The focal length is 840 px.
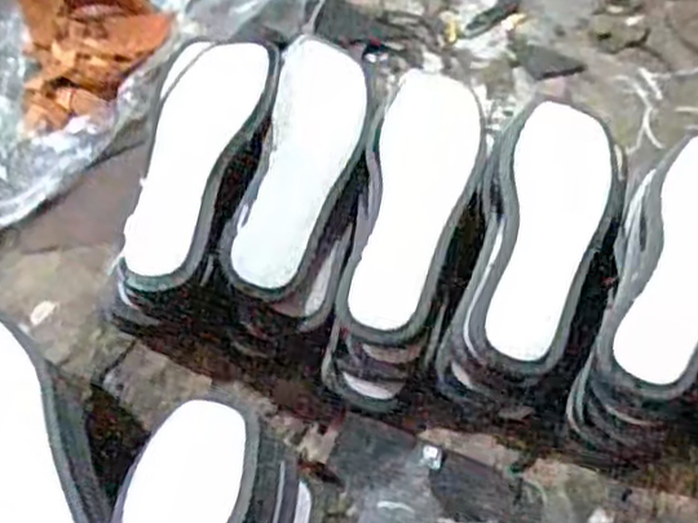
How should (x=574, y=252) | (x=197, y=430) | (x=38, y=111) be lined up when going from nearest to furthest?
(x=197, y=430), (x=574, y=252), (x=38, y=111)

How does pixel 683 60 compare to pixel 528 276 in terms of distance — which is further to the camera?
pixel 683 60

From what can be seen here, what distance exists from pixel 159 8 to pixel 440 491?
22.53 inches

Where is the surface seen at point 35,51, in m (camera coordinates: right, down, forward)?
(-0.330, -0.222, 0.871)

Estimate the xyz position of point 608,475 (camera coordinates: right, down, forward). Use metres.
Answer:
(0.181, 0.150, 0.595)

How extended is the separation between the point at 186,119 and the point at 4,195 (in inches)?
9.69

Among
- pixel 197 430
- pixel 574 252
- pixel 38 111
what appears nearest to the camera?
pixel 197 430

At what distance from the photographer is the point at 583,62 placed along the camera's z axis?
0.846 metres

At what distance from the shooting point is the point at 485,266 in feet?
1.980

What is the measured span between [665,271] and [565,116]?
5.73 inches

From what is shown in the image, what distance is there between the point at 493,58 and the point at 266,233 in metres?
0.367

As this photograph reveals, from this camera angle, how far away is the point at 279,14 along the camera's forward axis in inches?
32.28

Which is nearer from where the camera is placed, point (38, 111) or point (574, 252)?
point (574, 252)

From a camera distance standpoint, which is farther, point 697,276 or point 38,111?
point 38,111

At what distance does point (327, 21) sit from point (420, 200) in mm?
314

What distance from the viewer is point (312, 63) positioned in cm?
68.4

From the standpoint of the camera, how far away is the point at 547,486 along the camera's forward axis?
59.2 cm

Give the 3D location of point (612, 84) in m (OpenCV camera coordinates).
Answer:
(0.255, -0.172, 0.826)

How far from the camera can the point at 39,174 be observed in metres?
0.779

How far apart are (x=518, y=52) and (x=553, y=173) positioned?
0.266 m

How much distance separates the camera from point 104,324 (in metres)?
0.652

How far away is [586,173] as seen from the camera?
0.630 metres

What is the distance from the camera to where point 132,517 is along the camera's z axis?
0.506 meters
